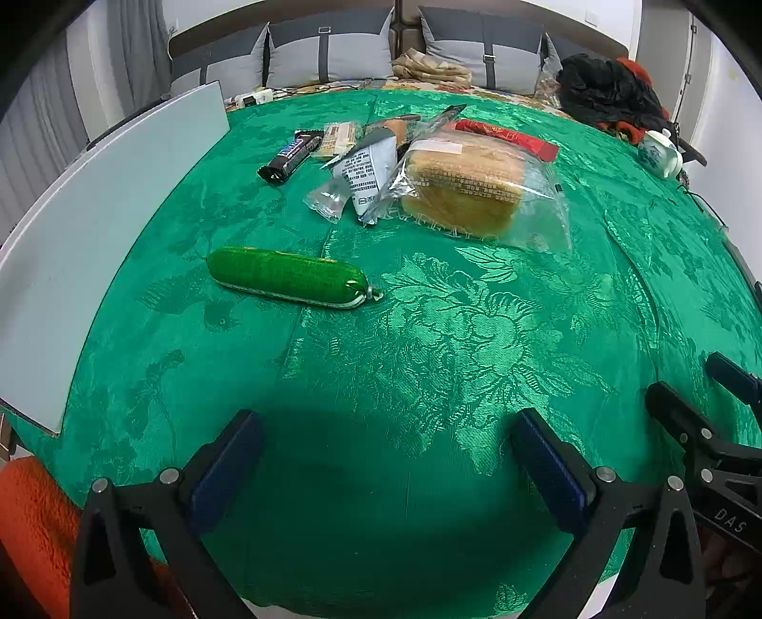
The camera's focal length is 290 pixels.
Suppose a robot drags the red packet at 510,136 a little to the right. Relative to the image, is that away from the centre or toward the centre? away from the centre
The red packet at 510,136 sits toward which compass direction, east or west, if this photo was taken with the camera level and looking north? east
